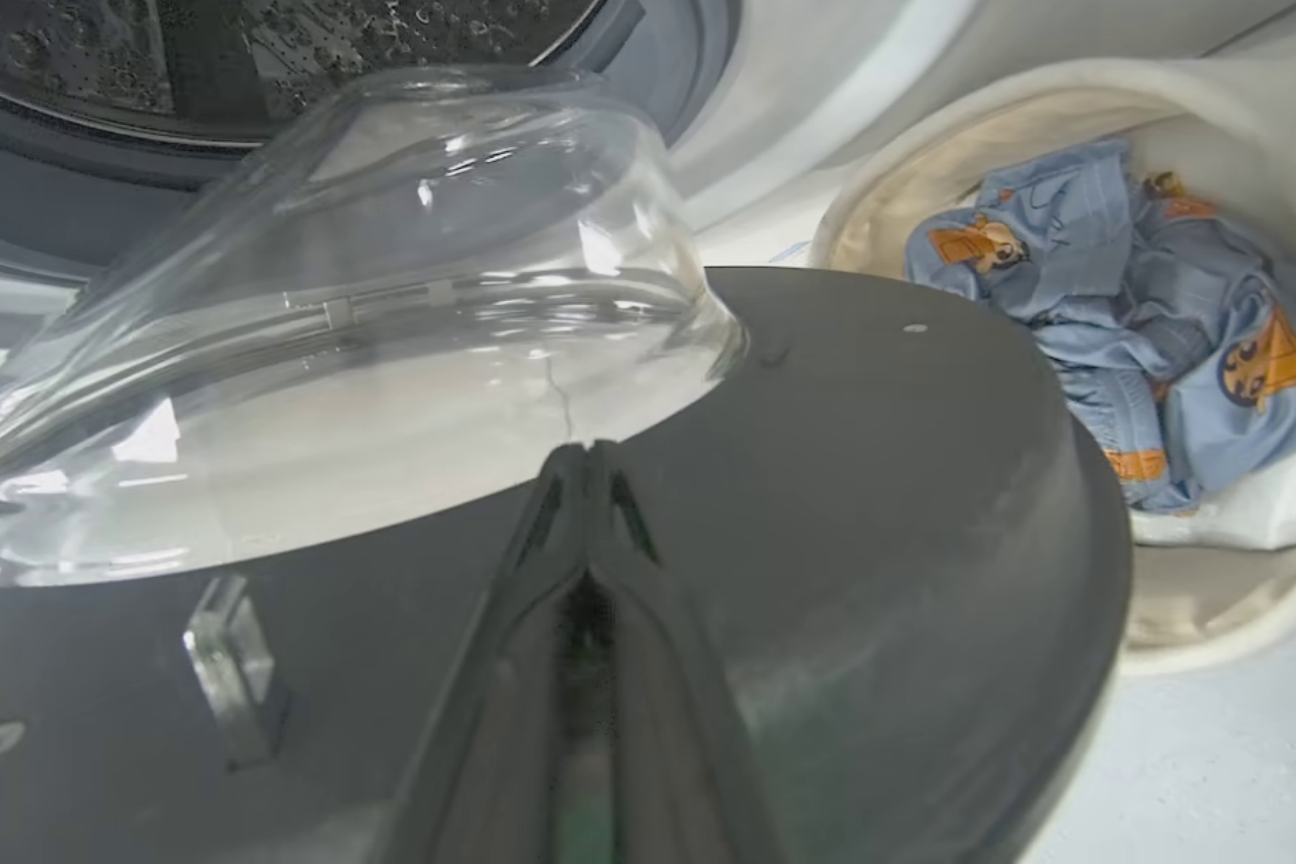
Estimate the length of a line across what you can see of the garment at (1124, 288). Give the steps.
True size ≈ 17.5 cm
Endpoints: (1007, 168), (1284, 452)
Apparent size = sqrt((1284 - 1007)^2 + (452 - 168)^2) = 397 px
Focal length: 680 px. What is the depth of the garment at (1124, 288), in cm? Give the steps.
Depth = focal length * true size / apparent size = 680 * 17.5 / 397 = 30.0 cm
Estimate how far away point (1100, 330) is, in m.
0.334
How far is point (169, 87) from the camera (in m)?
0.378
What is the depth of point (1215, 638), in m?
0.305
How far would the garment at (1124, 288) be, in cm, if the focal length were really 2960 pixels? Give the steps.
Depth = focal length * true size / apparent size = 2960 * 17.5 / 397 = 130.5 cm
